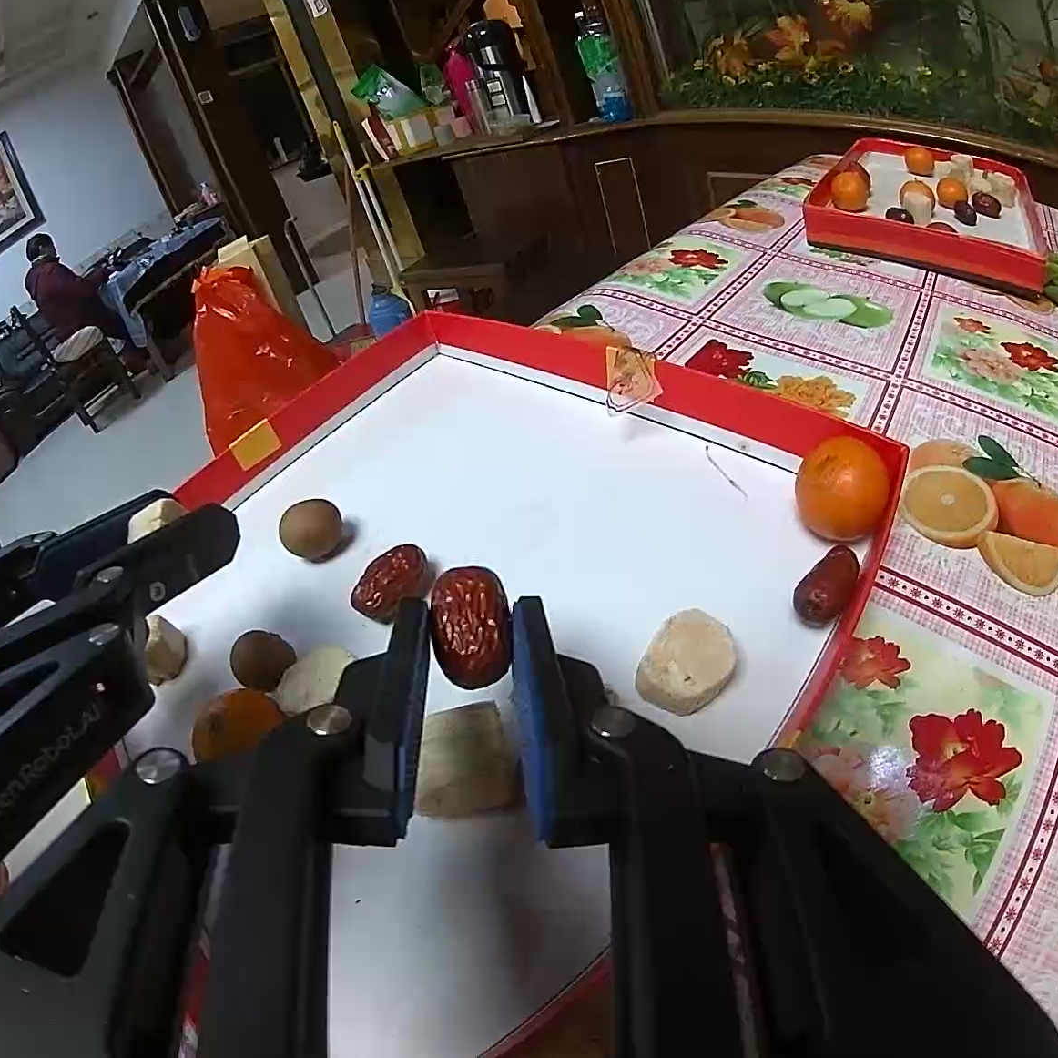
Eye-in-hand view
Tell me: the orange or the brown round fruit, which is nearer the camera?
(1) the orange (2) the brown round fruit
Answer: (1) the orange
how wide the brown round fruit is?
(1) 5.5 centimetres (2) 2.7 centimetres
Answer: (2) 2.7 centimetres
i need the depth for the red date
(1) 11.3 centimetres (2) 18.9 centimetres
Answer: (1) 11.3 centimetres
